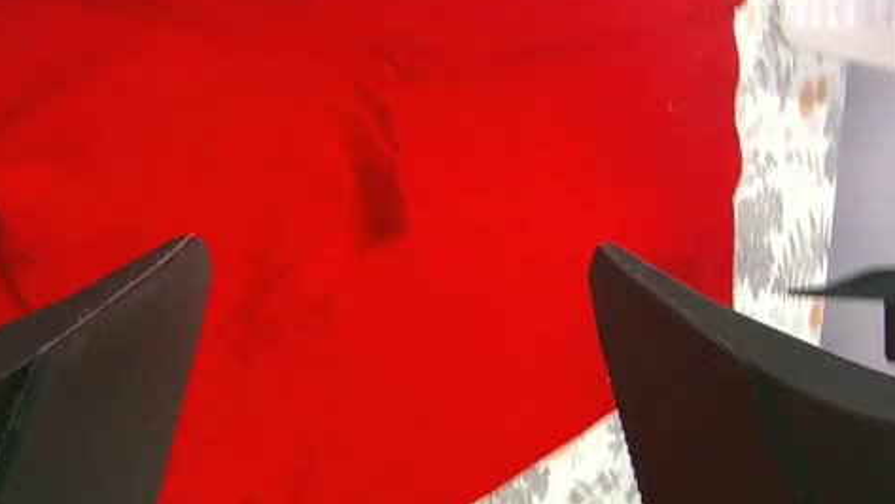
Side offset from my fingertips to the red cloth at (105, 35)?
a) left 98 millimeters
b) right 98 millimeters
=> a) left 98 millimeters
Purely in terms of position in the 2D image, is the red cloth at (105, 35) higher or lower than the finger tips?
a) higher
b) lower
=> a) higher
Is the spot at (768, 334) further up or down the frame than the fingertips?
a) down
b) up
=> a) down
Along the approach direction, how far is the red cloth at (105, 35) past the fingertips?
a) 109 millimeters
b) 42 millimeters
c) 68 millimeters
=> a) 109 millimeters
